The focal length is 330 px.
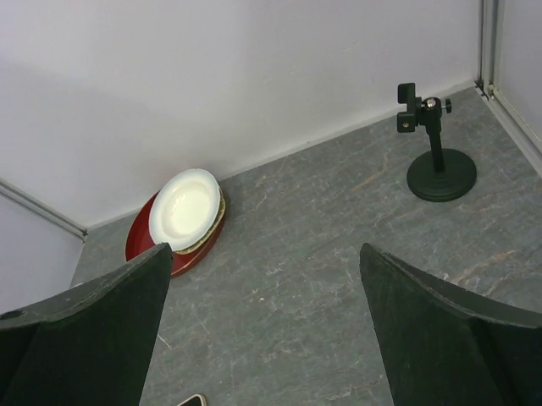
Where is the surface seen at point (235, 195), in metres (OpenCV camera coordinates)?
(-0.085, -0.019, 0.817)

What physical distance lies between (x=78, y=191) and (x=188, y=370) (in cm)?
62.4

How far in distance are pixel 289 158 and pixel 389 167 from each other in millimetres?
244

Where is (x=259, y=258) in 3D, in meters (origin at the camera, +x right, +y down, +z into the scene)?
(-0.020, 0.112, 0.678)

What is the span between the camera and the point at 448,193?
0.560 m

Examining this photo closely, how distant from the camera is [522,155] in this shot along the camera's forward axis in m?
0.551

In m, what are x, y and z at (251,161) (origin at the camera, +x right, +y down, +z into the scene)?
(-0.048, -0.111, 0.864)

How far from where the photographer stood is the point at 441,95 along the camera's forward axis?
2.335 ft

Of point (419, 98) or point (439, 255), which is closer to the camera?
point (419, 98)

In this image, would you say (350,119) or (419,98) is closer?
(419,98)

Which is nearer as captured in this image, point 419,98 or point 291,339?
point 419,98

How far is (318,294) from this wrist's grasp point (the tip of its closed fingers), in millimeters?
457

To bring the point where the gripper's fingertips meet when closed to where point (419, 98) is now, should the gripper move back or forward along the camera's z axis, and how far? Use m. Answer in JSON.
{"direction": "forward", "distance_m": 0.330}

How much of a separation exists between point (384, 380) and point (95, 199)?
887 millimetres

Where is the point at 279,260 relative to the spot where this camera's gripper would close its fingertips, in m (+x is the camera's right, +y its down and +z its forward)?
(0.021, 0.090, 0.505)

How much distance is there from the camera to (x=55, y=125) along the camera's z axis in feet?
2.515

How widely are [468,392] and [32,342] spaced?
90 millimetres

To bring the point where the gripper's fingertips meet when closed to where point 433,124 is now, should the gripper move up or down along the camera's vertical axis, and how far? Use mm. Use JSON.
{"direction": "up", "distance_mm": 139}

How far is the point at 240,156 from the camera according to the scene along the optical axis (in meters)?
0.857

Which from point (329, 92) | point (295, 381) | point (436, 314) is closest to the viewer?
point (436, 314)

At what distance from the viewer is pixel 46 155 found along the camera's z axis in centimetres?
83.6

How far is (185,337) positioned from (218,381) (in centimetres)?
11.9

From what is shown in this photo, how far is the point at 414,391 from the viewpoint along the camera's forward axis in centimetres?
9.4

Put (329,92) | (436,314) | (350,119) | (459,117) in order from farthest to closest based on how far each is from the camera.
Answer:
(350,119) > (329,92) > (459,117) > (436,314)

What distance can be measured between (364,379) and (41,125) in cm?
85.1

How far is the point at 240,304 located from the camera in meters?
0.635

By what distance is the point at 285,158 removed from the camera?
0.809 metres
